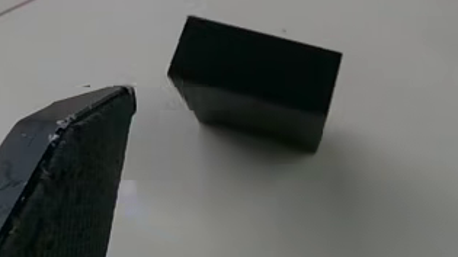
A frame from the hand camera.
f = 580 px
Does a 1.9 centimetres opening suffice to grasp the box at (256, 80) across its width? Answer: No
How far from the camera would you say the box at (256, 80) is? No need to be exact. Answer: Seen from the camera, the box at (256, 80) lies at a depth of 14 centimetres.
